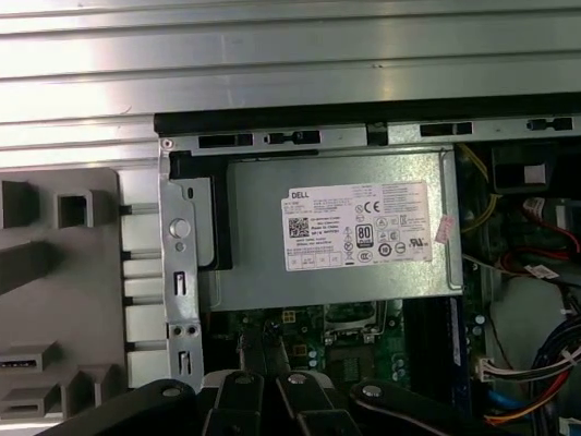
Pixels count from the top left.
Input: The white label at [339, 226] — how long is it (centimetres)? Format: JSON
Output: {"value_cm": 7.6}
Input: Give your best guess for how wide the white label at [339, 226] is. Give it in centimetres. Format: JSON
Output: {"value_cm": 4.1}
Input: Can you tell how far the white label at [339, 226] is from the camera (centimetres)? Format: JSON
Output: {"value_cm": 22.4}
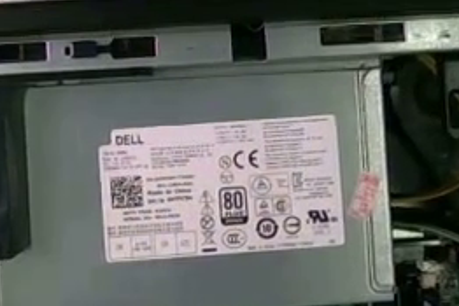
Input: Can you tell how far the white label at [232, 186] is from the camera (centimetres)? Format: JSON
Output: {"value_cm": 22.4}
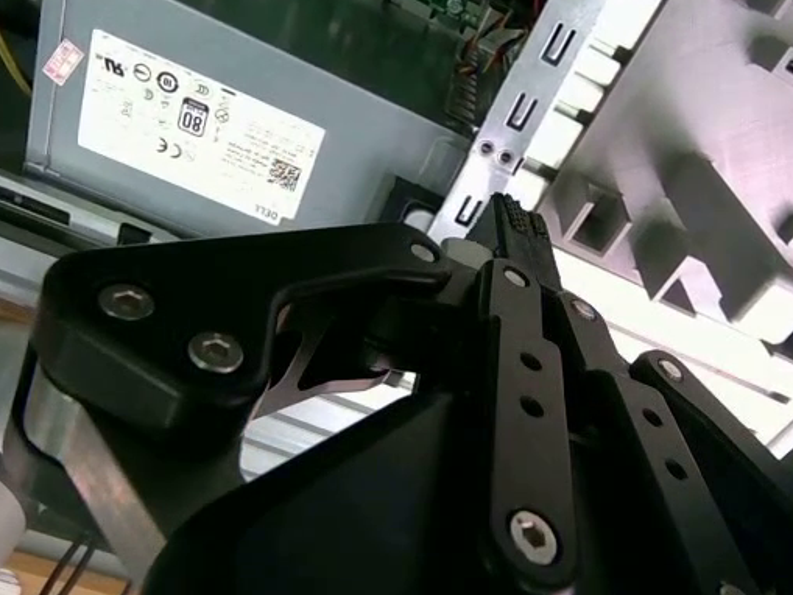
Input: Can you tell how far the white label at [161, 119] is from the camera (centimetres)? Format: JSON
Output: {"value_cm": 20.6}
